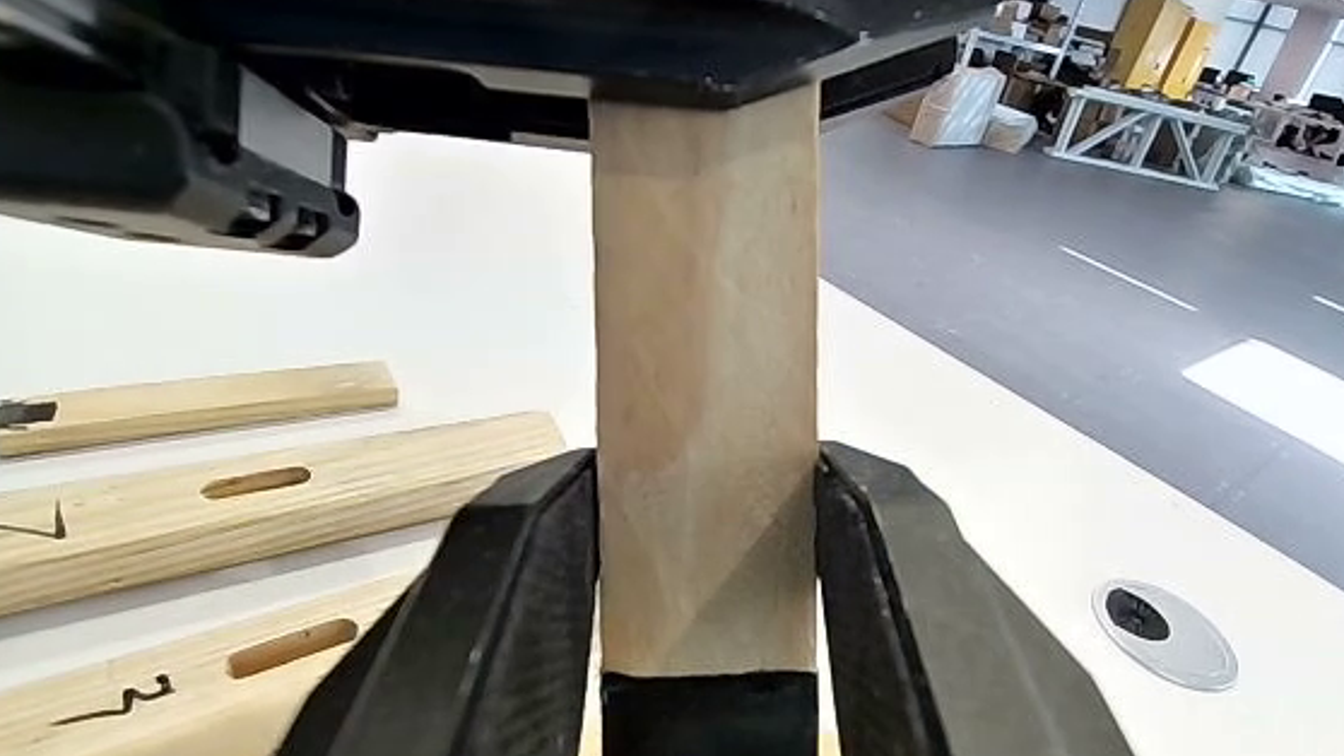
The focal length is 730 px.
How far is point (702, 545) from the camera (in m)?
0.095
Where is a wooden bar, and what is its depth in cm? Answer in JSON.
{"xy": [97, 417], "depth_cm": 27.9}
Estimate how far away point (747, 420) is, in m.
0.094
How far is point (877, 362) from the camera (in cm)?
49.2
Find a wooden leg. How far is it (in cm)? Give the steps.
Location: (702, 193)
Edges: (598, 440), (815, 440)
Apparent size = 815 − 598 = 217 px
Real size ≈ 2.8 cm
Distance = focal length × real size / apparent size = 730 × 2.8 / 217 = 9.4 cm
